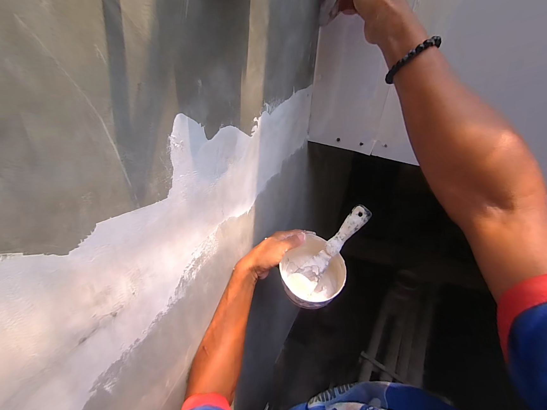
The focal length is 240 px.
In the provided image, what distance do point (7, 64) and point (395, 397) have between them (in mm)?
572

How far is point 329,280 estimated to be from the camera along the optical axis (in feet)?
1.532

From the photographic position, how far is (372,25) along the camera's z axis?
298 millimetres

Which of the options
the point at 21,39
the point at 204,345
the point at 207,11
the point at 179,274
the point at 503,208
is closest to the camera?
the point at 21,39

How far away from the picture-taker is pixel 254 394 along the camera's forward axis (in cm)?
104.4

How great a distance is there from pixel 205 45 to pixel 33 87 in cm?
13.4

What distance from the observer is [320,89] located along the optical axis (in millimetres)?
490

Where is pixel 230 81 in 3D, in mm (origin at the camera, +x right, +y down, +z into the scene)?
(-46, -133, 257)

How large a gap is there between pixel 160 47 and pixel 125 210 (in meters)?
0.128

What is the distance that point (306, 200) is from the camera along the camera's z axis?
29.83 inches

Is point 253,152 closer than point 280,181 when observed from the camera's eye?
Yes

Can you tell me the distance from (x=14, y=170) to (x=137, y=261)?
12.0cm

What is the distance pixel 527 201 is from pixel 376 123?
304 millimetres

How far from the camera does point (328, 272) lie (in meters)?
0.473

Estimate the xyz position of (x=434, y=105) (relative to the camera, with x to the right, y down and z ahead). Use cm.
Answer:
(17.4, -10.8, 25.8)

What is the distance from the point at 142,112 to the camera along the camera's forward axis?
0.590 feet

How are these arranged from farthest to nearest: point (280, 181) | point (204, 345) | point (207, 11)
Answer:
point (280, 181)
point (204, 345)
point (207, 11)

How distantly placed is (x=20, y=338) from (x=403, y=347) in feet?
8.289

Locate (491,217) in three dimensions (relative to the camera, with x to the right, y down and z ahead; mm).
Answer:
(215, 12, 235)

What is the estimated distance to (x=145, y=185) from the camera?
204 millimetres

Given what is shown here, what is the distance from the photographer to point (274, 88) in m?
0.346

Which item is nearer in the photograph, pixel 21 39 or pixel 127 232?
pixel 21 39
